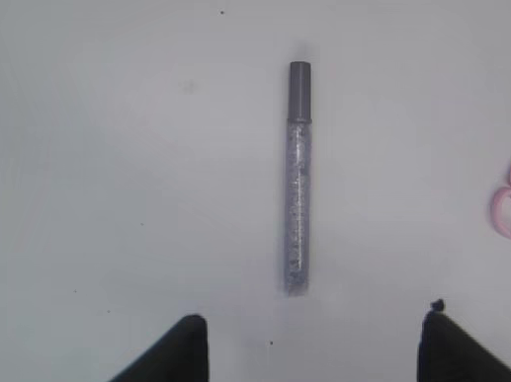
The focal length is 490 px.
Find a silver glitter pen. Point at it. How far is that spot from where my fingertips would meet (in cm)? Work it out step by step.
Where the fingertips would meet: pixel (315, 364), depth ≈ 12.0 cm
Silver glitter pen: pixel (298, 118), depth ≈ 26.1 cm
Ahead = object depth - fingertip depth = 26.1 - 12.0 = 14.1 cm
Right of the fingertips ≈ -0.6 cm
Down from the fingertips ≈ -9.0 cm
Straight-line distance = sqrt(ahead^2 + right^2 + down^2) = sqrt(14.1^2 + (-0.6)^2 + (-9.0)^2) = 16.7 cm
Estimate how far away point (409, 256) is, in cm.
28.7
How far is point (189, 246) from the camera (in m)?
0.273
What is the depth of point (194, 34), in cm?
26.3
